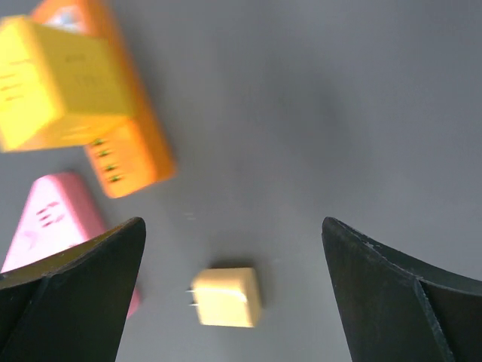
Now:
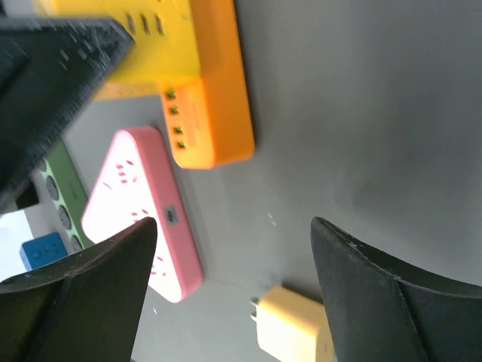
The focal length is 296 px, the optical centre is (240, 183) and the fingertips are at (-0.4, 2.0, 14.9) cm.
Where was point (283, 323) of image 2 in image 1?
[216, 288]
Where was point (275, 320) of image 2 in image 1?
[210, 290]
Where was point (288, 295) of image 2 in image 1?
[216, 270]
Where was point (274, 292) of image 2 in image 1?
[203, 273]
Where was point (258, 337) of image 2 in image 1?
[201, 316]
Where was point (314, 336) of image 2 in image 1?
[239, 288]
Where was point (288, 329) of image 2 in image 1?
[221, 292]
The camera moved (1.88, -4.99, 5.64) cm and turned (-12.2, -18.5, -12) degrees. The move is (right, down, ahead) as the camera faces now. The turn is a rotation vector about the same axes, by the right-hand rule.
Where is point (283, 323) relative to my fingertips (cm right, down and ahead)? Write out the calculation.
Same point in image 1: (216, 288)
Lens distortion: small
With the camera's turn undone = (216, 288) rotated by (12.2, 18.5, 12) degrees = (297, 225)
Shift in y = 225 - 323 = -98 px
Pixels from centre = 225 - 183 = 42 px
Depth = (focal length * move down - pixels from centre * move ahead) / shift = (296 * (-4.99) - 42 * 5.64) / (-98) = (-1477.04 - 236.88) / (-98) = -1713.92 / (-98) = 17.5 cm
Right of the camera = (x - centre x) * depth / focal length = (283 - 240) * 17.5 / 296 = 2.5 cm
Down from the camera = (y - centre y) * depth / focal length = (323 - 183) * 17.5 / 296 = 8.3 cm
From the fingertips = (right, down, depth) - fingertips = (2.5, 8.3, 17.5) - (-0.4, 2.0, 14.9) = (2.9, 6.3, 2.6) cm
Would the fingertips close on that exact spot? no
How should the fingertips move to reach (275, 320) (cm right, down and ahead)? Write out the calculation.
Same point in image 1: (210, 290)
Lens distortion: small
With the camera's turn undone = (210, 290) rotated by (12.2, 18.5, 12) degrees = (291, 225)
Shift in y = 225 - 320 = -95 px
Pixels from centre = 225 - 183 = 42 px
Depth = (focal length * move down - pixels from centre * move ahead) / shift = (296 * (-4.99) - 42 * 5.64) / (-95) = (-1477.04 - 236.88) / (-95) = -1713.92 / (-95) = 18.0 cm
Right of the camera = (x - centre x) * depth / focal length = (275 - 240) * 18.0 / 296 = 2.1 cm
Down from the camera = (y - centre y) * depth / focal length = (320 - 183) * 18.0 / 296 = 8.3 cm
From the fingertips = (right, down, depth) - fingertips = (2.1, 8.3, 18.0) - (-0.4, 2.0, 14.9) = (2.5, 6.3, 3.1) cm
Would the fingertips close on that exact spot? no
